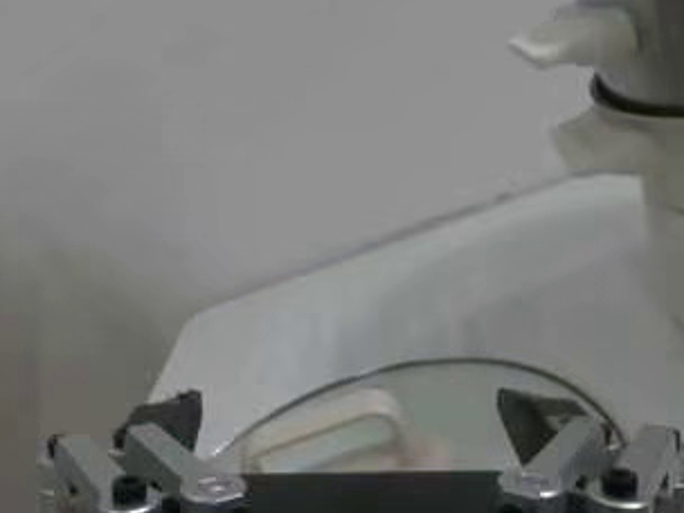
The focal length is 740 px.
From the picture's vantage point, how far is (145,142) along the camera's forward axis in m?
0.74

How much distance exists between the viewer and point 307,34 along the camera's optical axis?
69.4 cm

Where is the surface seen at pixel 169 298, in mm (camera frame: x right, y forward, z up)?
(-187, 796, -44)

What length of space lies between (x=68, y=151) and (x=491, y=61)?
43.2cm

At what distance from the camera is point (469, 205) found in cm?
74.5

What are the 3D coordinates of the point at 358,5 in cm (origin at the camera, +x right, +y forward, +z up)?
(1.5, 68.3, 23.4)

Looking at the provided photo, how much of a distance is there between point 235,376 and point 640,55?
0.39 m

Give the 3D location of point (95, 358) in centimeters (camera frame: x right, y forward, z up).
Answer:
(-27.9, 82.7, -11.5)

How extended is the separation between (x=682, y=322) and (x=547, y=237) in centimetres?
21.0

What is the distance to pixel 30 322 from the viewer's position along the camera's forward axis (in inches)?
32.13

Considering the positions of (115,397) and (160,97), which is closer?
(160,97)

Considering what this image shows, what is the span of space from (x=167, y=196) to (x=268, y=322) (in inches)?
7.24

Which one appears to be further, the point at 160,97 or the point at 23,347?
the point at 23,347

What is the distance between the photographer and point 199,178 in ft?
2.46

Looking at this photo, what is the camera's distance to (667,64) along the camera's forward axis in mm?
330

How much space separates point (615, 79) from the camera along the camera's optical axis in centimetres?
38.4

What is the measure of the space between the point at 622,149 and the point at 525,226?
0.950 ft

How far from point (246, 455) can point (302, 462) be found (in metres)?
0.03

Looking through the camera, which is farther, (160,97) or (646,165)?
(160,97)

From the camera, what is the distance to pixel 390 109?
71.6 centimetres

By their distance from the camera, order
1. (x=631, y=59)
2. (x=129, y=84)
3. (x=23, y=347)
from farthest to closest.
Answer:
(x=23, y=347)
(x=129, y=84)
(x=631, y=59)

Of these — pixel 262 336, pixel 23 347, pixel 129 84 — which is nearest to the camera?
pixel 262 336

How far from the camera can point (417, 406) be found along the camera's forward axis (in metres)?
0.47
